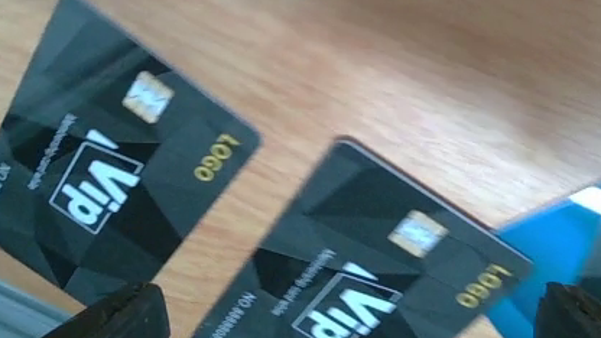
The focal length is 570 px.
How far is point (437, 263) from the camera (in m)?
0.13
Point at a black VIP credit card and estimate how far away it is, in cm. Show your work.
Position in the image: (111, 155)
Endpoints: (11, 102), (186, 235)
Size in the image = sqrt((186 - 11)^2 + (235 - 102)^2) = 220 px
Physical size: about 5.3 cm
Distance from the camera = focal length * physical size / size in the image = 570 * 5.3 / 220 = 13.7 cm
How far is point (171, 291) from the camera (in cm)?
15.5
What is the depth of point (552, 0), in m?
0.10
